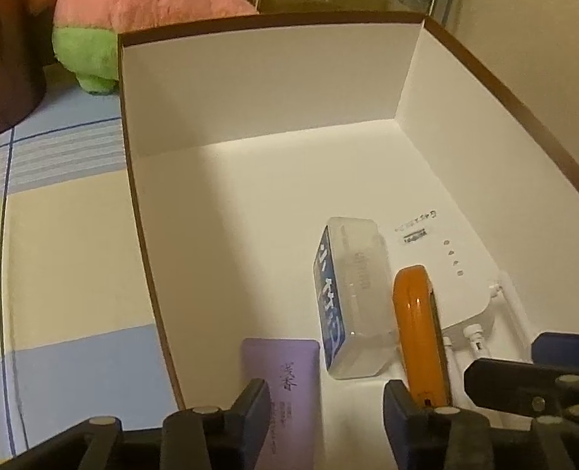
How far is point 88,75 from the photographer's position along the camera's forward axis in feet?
1.351

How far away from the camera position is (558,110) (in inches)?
14.43

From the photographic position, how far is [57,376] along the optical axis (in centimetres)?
25.8

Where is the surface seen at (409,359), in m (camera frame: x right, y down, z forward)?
(0.059, 0.062, 0.223)

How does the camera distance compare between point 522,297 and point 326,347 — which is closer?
point 326,347

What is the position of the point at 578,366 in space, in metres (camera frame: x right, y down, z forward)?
(0.117, 0.052, 0.161)

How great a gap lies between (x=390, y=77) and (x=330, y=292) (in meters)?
0.227

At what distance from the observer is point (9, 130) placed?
0.396m

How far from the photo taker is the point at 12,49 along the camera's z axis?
0.357m

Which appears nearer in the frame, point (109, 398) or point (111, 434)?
point (111, 434)

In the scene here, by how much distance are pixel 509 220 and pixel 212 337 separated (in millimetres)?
221

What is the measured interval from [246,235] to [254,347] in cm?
8.9

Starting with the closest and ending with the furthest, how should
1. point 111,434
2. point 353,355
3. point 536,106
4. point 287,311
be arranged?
1. point 111,434
2. point 353,355
3. point 287,311
4. point 536,106

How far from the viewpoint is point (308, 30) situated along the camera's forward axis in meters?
0.335

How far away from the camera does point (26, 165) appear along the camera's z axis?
367 millimetres

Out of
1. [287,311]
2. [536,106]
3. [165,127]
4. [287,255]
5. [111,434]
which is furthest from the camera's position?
[536,106]

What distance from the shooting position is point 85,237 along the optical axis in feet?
1.068

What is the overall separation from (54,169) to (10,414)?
0.684 ft

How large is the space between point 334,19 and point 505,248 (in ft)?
0.712

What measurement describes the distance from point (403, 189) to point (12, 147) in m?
0.356

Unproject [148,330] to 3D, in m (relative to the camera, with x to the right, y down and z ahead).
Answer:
(-0.090, 0.058, 0.285)

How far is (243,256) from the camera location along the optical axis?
323 millimetres

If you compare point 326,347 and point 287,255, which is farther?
point 287,255
